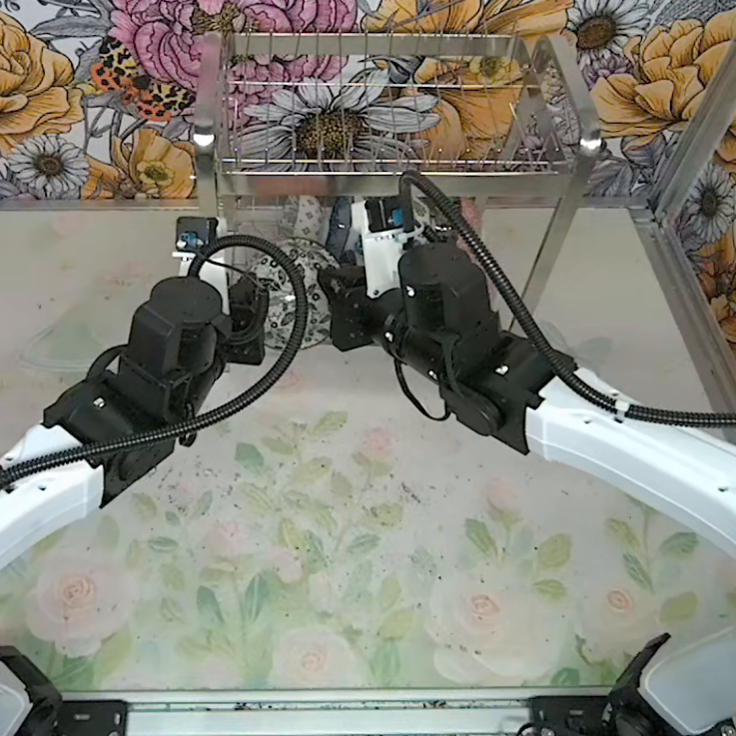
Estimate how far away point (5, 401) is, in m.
0.999
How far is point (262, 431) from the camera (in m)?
0.971
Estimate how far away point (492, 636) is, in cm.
82.3
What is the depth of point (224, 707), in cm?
78.8
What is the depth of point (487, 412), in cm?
58.9
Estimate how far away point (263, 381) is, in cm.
56.2
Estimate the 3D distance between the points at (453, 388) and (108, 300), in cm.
63.2
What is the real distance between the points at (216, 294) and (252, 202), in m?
0.591
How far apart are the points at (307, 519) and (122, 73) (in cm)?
65.3
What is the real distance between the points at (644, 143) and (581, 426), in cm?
81.9
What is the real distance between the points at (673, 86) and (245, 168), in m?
0.649
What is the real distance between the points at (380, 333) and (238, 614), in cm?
37.6
